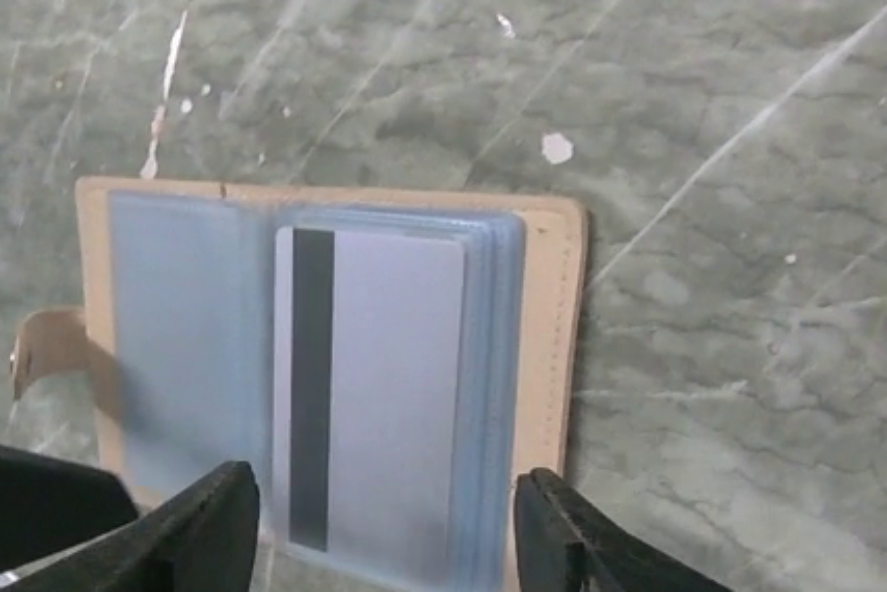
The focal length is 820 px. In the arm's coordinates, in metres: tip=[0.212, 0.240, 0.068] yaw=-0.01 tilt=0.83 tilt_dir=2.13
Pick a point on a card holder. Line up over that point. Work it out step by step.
Card holder: pixel (362, 343)
Where the gripper would land: (521, 409)
Error right in the picture ≈ -0.038 m
Error up in the picture ≈ 0.014 m
Picture right, in the arm's axes = (cos(yaw), sin(yaw)) = (cos(-0.01), sin(-0.01)) = (1.000, -0.010)
Picture up, in the arm's axes = (-sin(yaw), cos(yaw)) = (0.010, 1.000)
Move = error right × picture right + error up × picture up = -0.038 × (1.000, -0.010) + 0.014 × (0.010, 1.000) = (-0.038, 0.014) m
Goal = tip + move = (0.212, 0.240) + (-0.038, 0.014) = (0.174, 0.254) m
Length of the move = √((-0.038)² + 0.014²) = 0.040 m
Lined up already (within 0.02 m)? 0.040 ≥ 0.02, so no
